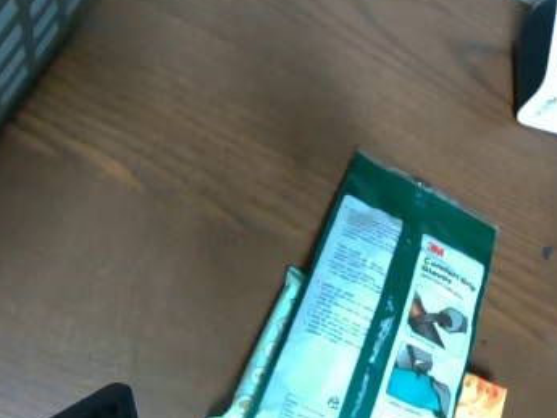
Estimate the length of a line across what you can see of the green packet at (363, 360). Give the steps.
True size ≈ 13.1 cm
Opposite edges: (285, 334), (458, 392)
Size in the image = sqrt((458 - 285)^2 + (392 - 334)^2) = 182 px
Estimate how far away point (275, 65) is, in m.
0.432
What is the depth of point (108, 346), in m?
0.335
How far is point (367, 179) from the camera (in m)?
0.425
